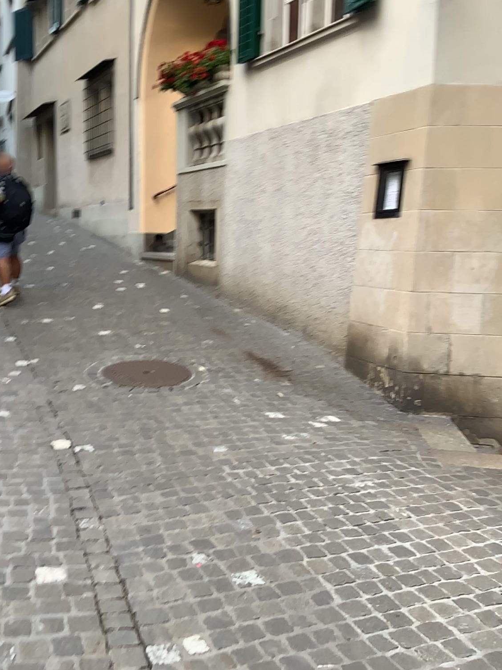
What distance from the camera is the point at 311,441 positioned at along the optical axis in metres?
4.35

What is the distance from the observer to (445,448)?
4.42 m

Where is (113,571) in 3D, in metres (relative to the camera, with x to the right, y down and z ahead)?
(-0.52, 0.90, 2.71)

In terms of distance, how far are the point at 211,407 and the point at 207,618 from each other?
2.45 m

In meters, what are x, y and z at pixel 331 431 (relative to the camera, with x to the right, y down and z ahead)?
(0.51, 0.62, 4.59)

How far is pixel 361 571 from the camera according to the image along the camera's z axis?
2788mm

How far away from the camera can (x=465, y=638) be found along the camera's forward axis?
236 centimetres

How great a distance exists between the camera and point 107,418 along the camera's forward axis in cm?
450

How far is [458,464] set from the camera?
13.4ft

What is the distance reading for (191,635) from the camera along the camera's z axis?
92.4 inches

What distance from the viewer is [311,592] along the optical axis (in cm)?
263

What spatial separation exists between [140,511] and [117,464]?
58cm

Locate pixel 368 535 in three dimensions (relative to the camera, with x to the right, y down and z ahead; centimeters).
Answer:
(50, 86, 311)

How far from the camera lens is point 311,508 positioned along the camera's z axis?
11.1 feet
